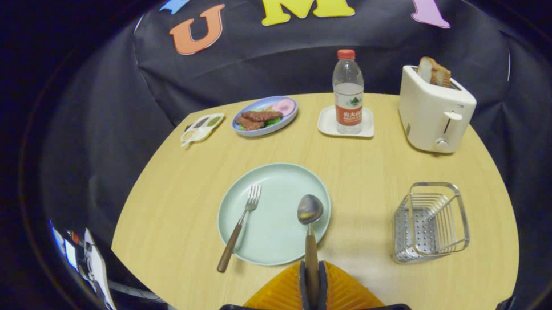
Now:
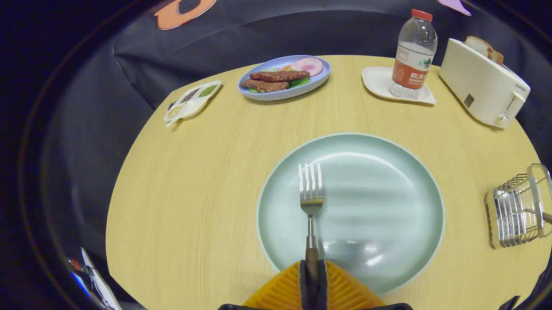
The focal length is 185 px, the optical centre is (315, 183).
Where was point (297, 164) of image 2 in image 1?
[249, 181]
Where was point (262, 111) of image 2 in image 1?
[244, 144]
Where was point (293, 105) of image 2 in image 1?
[264, 140]
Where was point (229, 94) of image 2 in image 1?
[227, 127]
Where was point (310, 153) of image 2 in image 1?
[258, 175]
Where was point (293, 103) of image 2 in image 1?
[265, 139]
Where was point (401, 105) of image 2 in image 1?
[341, 140]
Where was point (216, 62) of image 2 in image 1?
[224, 94]
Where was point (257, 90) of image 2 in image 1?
[242, 127]
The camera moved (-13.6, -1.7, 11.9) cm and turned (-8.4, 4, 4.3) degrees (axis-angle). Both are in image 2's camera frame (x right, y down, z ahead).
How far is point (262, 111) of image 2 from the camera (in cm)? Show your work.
In image 1: (244, 144)
Lens distortion: too large to triangulate
Depth by eye ≈ 30.8 cm
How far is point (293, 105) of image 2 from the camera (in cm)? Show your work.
In image 1: (264, 140)
Lens distortion: too large to triangulate
Depth by eye ≈ 30.7 cm
